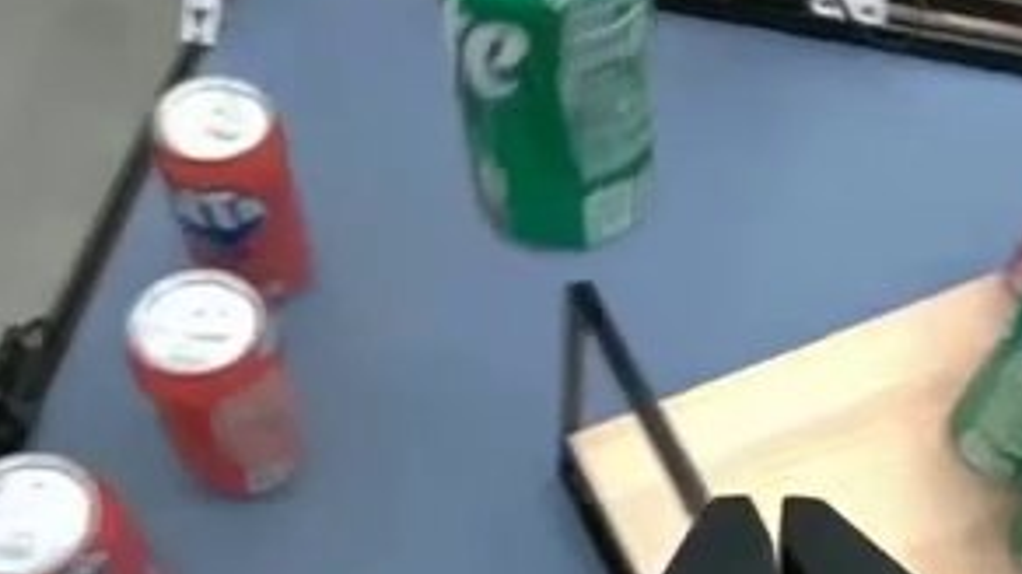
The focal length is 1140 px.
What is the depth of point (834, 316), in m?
0.692
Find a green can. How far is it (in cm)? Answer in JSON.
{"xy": [544, 12], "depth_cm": 32.4}
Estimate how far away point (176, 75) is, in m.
0.726
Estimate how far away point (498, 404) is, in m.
0.629
